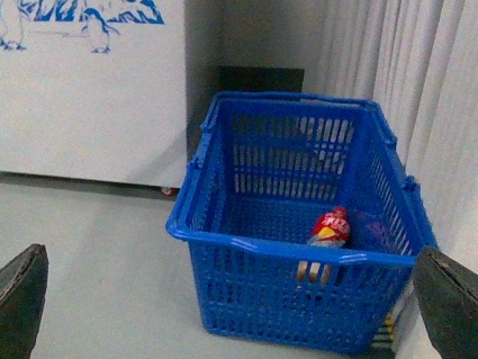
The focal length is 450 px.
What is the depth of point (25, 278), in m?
0.088
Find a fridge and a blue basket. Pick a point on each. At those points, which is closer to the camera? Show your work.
Fridge: at (71, 9), depth: about 77.6 cm
Blue basket: at (281, 156), depth: about 90.3 cm
Depths: 77.6 < 90.3
Closer: fridge
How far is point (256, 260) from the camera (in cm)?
58.8
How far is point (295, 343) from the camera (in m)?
0.680
